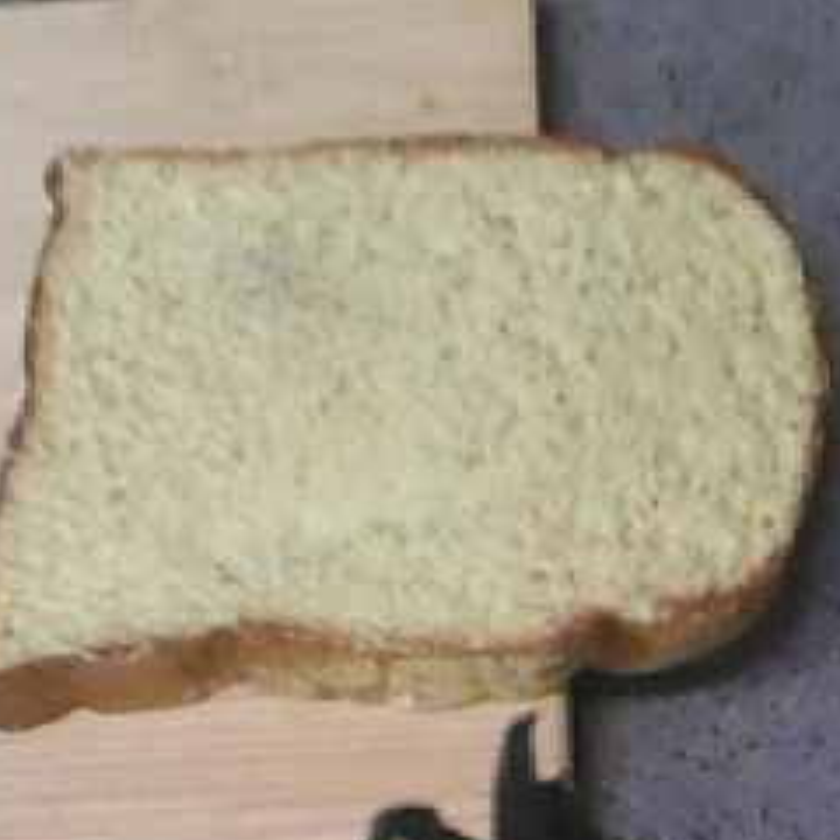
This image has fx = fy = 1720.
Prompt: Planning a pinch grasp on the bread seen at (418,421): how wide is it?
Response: 0.139 meters

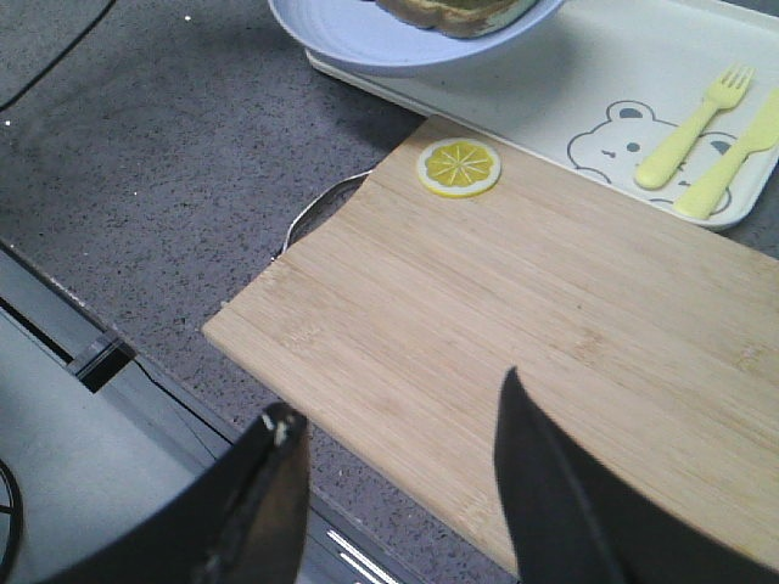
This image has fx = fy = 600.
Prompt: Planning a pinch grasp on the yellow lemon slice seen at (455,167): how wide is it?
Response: 0.058 meters

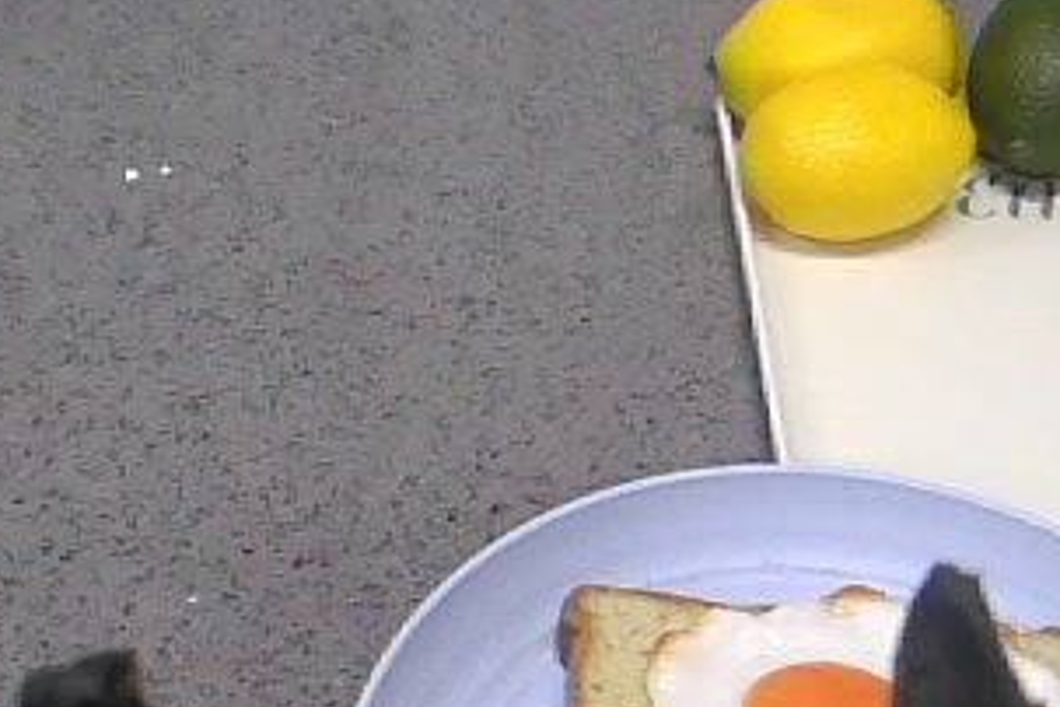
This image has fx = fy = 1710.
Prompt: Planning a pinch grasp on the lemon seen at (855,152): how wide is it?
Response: 0.078 meters

